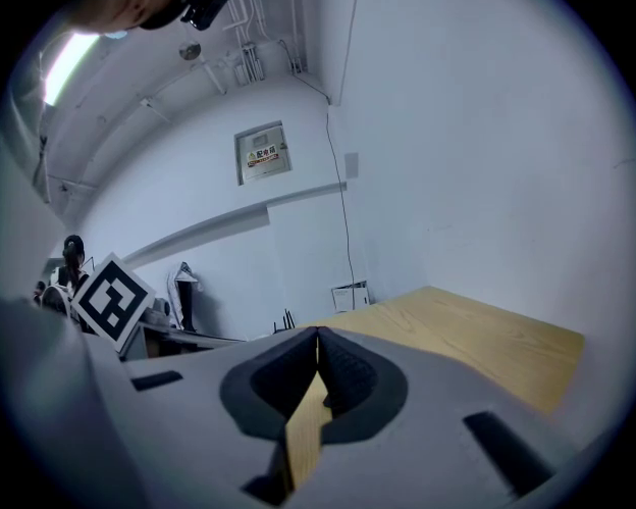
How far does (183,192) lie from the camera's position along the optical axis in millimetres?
1116

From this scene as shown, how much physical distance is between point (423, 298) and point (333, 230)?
805 mm

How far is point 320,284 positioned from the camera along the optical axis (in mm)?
1187

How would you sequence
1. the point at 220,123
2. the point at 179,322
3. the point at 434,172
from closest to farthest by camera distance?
1. the point at 434,172
2. the point at 179,322
3. the point at 220,123

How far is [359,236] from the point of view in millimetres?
1169

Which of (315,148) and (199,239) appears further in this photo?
(199,239)

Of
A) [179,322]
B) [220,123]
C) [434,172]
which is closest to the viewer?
[434,172]

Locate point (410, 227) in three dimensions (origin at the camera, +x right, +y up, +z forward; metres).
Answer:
(0.429, 0.123, 0.648)

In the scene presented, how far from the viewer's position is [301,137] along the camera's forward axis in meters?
1.090

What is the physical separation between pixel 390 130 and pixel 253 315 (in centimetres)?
161.0

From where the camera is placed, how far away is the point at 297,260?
117.7 centimetres

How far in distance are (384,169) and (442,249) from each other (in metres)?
0.497

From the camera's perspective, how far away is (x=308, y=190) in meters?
1.117

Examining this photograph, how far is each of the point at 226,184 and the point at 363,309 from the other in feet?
4.427

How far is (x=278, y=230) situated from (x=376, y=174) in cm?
78.9

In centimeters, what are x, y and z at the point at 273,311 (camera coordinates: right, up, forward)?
(-38.6, -49.9, 126.8)

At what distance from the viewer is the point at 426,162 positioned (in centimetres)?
43.2

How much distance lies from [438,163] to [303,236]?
37.43 inches

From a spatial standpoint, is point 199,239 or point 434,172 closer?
point 434,172

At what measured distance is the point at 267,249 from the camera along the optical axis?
4.122 feet

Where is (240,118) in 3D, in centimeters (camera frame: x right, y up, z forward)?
(-74.5, 129.9, 108.6)

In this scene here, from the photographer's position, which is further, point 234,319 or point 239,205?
point 234,319

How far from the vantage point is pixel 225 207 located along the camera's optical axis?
1.111 m
